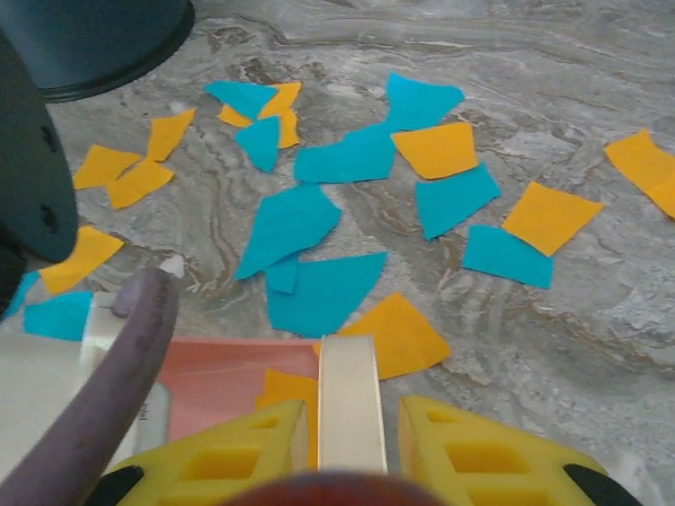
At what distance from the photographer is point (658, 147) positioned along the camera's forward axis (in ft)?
1.070

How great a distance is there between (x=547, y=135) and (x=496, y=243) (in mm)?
117

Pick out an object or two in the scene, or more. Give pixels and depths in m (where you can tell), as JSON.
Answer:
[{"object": "orange scrap", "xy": [397, 330], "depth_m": 0.273}, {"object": "cream brush handle", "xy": [348, 392], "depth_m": 0.097}, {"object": "purple cable", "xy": [121, 398]}, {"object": "dustpan", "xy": [228, 375], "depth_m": 0.270}]

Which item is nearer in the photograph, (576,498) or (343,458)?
(576,498)

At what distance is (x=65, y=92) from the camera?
17.50 inches

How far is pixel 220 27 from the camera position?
495 millimetres

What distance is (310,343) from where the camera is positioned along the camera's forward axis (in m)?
0.276

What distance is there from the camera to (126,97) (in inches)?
17.42

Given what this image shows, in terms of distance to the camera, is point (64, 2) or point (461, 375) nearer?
point (461, 375)

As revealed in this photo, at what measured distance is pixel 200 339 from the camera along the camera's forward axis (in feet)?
0.887

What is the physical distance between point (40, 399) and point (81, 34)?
39.9 centimetres

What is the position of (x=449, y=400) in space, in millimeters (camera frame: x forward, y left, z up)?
(246, -63, -83)

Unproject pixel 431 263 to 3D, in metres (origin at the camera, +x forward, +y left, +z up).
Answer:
(0.296, -0.063, -0.007)

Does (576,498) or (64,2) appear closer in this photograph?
(576,498)

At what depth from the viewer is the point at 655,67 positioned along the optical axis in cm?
37.5

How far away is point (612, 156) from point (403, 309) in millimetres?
201

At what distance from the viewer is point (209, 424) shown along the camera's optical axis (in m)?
0.254

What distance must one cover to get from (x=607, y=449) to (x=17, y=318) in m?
0.381
